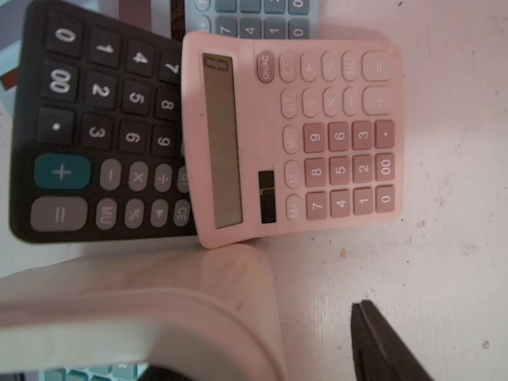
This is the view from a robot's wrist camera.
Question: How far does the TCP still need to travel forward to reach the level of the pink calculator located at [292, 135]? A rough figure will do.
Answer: approx. 10 centimeters

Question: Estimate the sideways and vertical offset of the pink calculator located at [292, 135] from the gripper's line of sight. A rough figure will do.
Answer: right: 0 centimeters, then up: 3 centimeters

